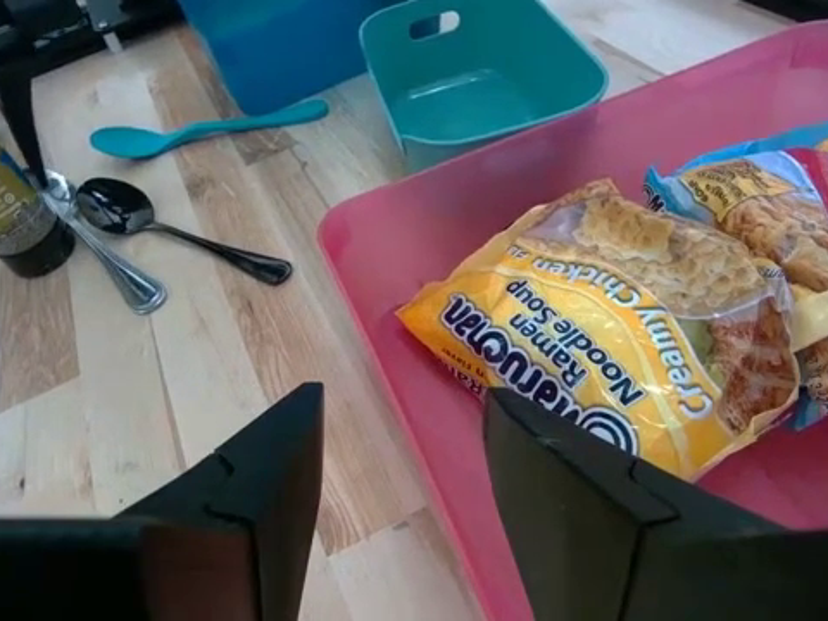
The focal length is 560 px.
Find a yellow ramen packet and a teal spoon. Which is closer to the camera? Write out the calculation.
Yellow ramen packet: pixel (608, 311), depth ≈ 20.4 cm
Teal spoon: pixel (130, 144), depth ≈ 41.5 cm
Comparison: 20.4 < 41.5
Closer to the camera: yellow ramen packet
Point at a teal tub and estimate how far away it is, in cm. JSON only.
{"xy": [482, 68], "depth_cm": 38.2}
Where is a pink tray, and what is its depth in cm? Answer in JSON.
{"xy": [820, 476], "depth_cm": 19.6}
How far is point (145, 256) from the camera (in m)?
0.348
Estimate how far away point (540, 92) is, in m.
0.338
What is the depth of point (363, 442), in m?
0.242
